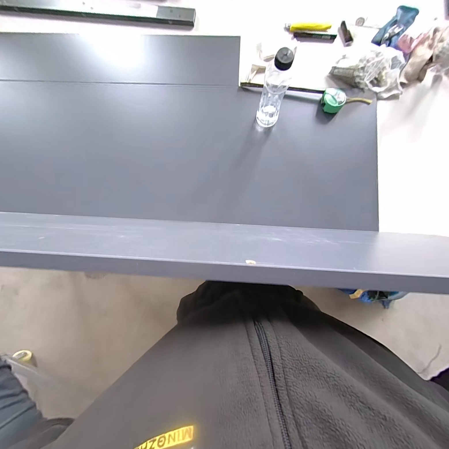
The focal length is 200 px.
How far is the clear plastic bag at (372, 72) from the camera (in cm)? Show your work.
Opposite edges: (329, 71), (401, 71)
Actual size ≈ 22.3 cm
Size in pixels = 401 - 329 = 72 px
Depth = focal length · actual size / size in pixels = 200 · 22.3 / 72 = 61.9 cm
